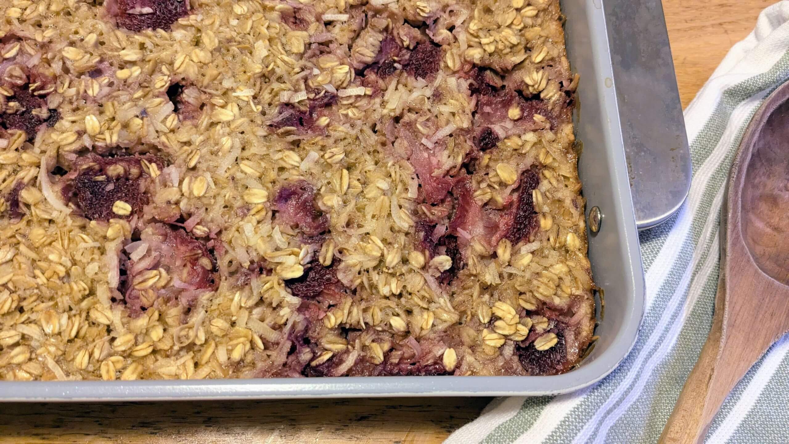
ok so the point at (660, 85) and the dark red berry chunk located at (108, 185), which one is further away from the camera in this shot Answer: the point at (660, 85)
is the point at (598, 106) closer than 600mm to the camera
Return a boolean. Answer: true
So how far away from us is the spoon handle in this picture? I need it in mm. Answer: 275mm
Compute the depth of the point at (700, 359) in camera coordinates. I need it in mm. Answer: 280mm
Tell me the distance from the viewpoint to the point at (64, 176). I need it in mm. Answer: 264mm
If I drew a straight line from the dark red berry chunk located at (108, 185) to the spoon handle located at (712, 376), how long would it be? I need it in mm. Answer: 272mm
